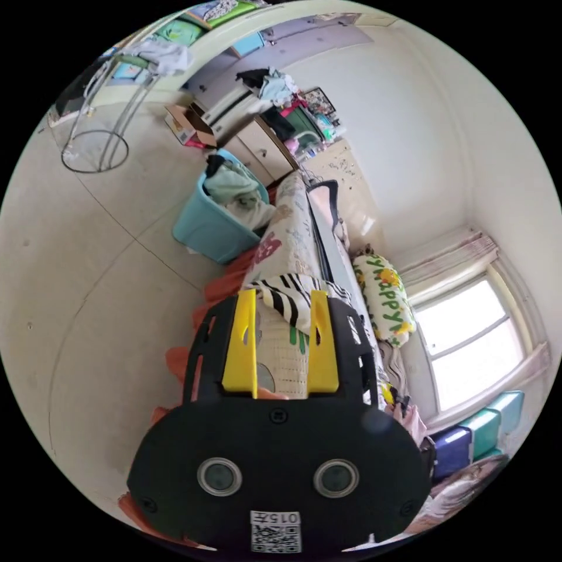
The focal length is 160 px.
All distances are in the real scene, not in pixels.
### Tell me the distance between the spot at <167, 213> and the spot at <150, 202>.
Approximately 10.4 cm.

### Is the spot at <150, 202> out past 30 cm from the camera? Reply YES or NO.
YES.

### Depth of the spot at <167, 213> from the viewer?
Approximately 60.7 cm.

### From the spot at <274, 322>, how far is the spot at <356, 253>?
Approximately 221.1 cm.

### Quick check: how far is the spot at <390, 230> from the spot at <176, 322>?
Approximately 266.5 cm.

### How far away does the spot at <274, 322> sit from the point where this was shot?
Approximately 25.0 cm.

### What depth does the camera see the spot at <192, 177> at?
Approximately 81.7 cm.

